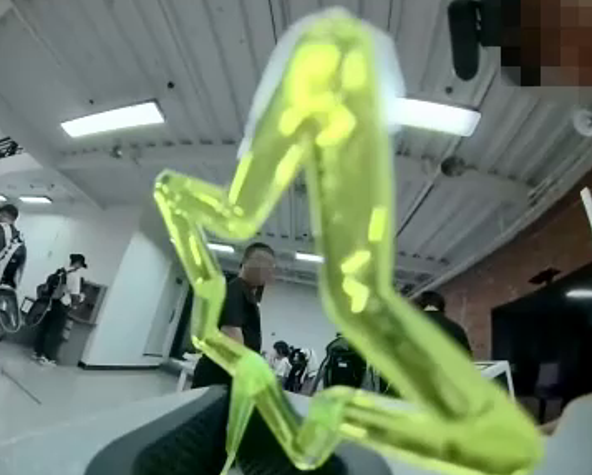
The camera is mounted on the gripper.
- range to pixel (184, 75): 1.9 m
- pixel (33, 135) distance from viewpoint: 2.2 m
- Euclidean distance pixel (305, 215) to pixel (412, 226): 1.5 m
- closer: pixel (176, 63) or pixel (305, 215): pixel (176, 63)
- depth at pixel (446, 210): 3.2 m
- 3D dist pixel (184, 75) to pixel (33, 135): 2.7 m
